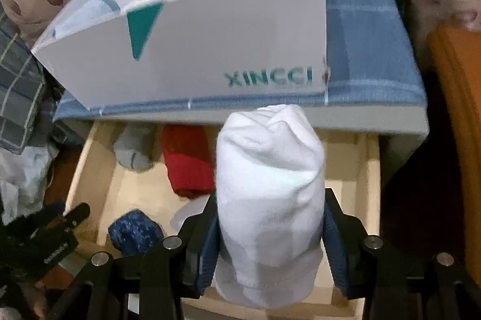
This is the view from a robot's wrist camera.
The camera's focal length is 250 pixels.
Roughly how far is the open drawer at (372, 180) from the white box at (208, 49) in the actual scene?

approx. 0.191 metres

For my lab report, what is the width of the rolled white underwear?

approx. 0.041 metres

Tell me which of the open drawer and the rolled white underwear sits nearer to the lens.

the rolled white underwear

